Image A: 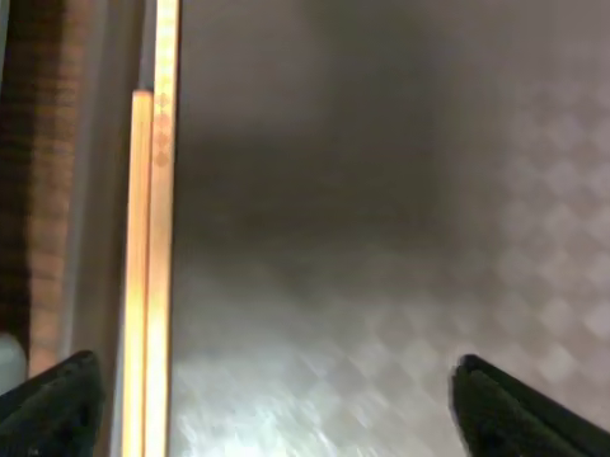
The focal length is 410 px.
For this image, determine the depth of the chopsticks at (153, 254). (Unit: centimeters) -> 14.5 cm.
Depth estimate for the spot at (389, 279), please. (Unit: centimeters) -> 15.5 cm.
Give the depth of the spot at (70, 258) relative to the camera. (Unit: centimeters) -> 14.4 cm.
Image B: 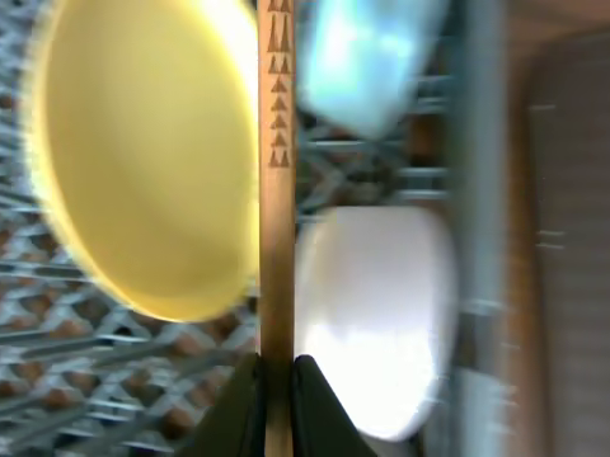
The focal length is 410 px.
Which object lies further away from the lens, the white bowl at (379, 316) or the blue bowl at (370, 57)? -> The blue bowl.
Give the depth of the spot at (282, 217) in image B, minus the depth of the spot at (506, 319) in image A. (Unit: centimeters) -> -7.2 cm.
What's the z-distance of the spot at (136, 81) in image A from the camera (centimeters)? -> 14.8 cm.
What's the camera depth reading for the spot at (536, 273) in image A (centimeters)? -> 16.1 cm.
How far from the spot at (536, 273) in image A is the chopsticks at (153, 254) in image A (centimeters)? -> 14.3 cm.
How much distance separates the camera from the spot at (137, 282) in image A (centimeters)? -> 14.4 cm.
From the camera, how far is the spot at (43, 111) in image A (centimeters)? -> 14.5 cm.
